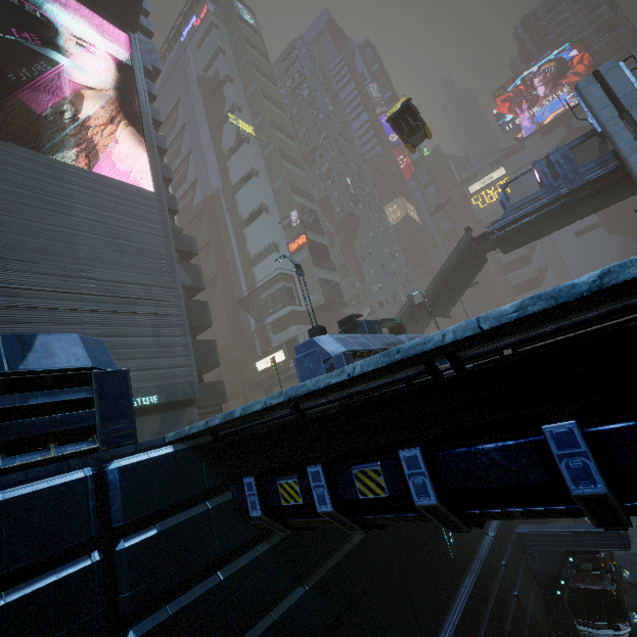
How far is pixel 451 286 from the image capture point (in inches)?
1103

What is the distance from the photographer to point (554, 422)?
2611 millimetres

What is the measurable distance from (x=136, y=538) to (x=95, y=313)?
14.1m

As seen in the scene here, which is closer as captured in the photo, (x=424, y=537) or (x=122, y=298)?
(x=424, y=537)

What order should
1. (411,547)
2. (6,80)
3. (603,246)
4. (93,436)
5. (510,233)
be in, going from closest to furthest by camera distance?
(93,436) → (411,547) → (510,233) → (6,80) → (603,246)

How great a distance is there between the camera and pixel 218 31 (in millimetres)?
53749

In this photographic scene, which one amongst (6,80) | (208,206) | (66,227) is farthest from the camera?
(208,206)

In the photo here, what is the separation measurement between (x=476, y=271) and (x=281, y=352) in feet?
74.7

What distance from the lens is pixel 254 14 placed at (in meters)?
60.6

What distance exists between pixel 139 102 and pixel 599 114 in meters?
30.4

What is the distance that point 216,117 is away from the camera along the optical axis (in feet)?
169

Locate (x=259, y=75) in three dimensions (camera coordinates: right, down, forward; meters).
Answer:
(-9.61, -39.38, 52.77)

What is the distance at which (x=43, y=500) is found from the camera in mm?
3684

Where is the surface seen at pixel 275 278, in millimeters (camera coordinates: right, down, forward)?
(-5579, -5196, 42422)

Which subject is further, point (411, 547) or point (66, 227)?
point (66, 227)

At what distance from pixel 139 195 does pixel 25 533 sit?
2030cm

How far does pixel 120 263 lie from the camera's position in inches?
675

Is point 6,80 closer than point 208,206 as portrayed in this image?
Yes

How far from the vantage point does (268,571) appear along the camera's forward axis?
5.27 m

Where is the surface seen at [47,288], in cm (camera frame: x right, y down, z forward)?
(-1177, -130, 1429)

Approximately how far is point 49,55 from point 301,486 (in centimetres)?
5513

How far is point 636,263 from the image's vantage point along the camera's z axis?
1.92 meters

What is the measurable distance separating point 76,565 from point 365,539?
5445mm
